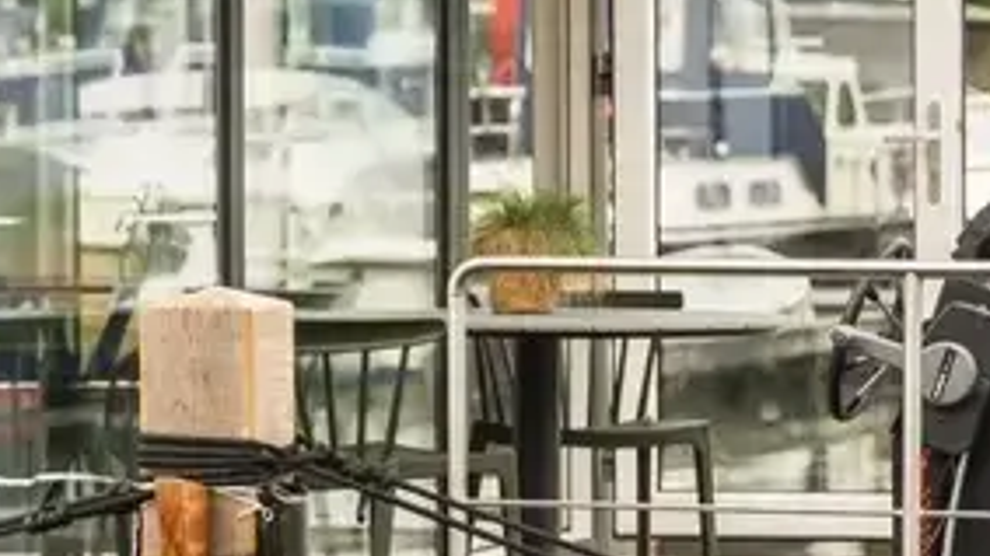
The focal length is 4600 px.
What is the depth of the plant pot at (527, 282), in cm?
1047.7
